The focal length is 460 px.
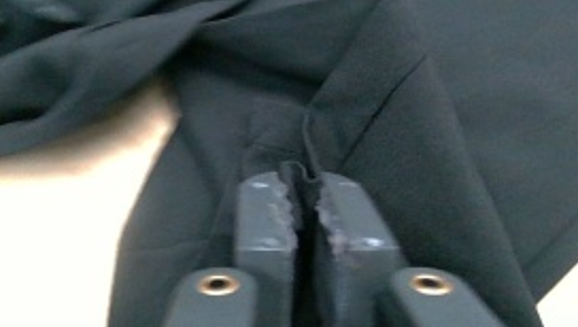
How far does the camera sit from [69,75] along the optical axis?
5.22 inches

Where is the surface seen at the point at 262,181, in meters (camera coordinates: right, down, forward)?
(-0.006, 0.004, 0.099)

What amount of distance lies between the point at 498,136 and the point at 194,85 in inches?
3.93

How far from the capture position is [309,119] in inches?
5.50

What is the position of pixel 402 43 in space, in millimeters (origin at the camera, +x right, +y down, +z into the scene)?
(32, -34, 134)

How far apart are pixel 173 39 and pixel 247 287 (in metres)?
0.10

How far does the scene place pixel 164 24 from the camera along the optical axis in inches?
5.88

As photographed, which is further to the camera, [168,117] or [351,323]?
[168,117]

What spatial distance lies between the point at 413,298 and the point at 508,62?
0.393 feet

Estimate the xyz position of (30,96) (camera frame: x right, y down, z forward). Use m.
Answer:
(-0.078, -0.020, 0.135)

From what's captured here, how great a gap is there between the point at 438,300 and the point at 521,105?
4.05 inches

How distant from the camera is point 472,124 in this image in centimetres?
14.6

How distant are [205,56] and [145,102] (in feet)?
0.09

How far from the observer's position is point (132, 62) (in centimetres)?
14.1

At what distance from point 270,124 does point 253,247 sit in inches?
2.95

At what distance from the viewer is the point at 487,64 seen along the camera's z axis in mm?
159

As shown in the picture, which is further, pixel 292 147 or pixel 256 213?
pixel 292 147

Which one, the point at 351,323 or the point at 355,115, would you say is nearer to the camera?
the point at 351,323

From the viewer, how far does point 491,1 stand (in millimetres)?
172

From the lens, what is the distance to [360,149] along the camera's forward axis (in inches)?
4.93

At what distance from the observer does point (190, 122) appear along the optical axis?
155 mm
